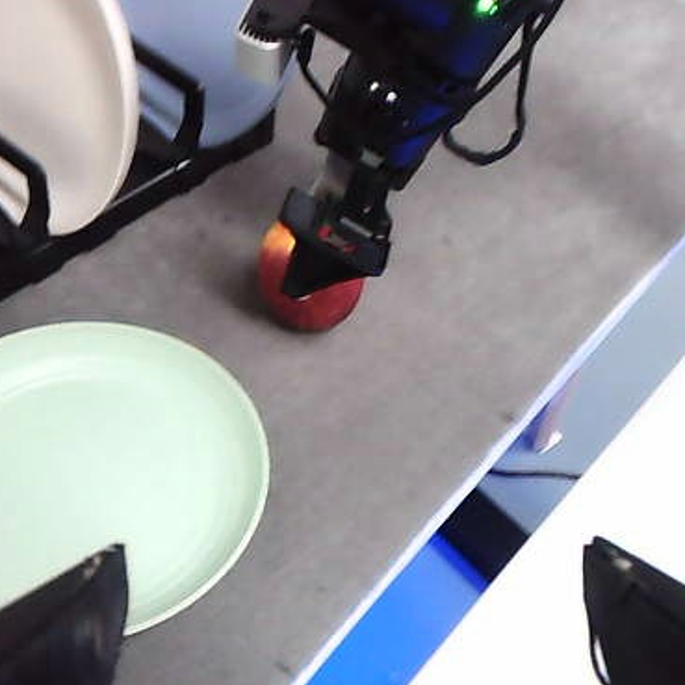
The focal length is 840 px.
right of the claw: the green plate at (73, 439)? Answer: nope
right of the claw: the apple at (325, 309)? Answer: nope
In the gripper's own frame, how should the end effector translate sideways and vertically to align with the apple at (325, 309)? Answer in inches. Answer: left: 0.8 in; down: 2.5 in
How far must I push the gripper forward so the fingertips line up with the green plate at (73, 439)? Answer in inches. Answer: about 13.1 in
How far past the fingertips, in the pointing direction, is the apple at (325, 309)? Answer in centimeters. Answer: about 41.0 cm
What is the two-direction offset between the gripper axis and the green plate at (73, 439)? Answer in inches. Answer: left: 6.4 in; down: 4.8 in
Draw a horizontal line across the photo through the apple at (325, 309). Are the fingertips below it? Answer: yep
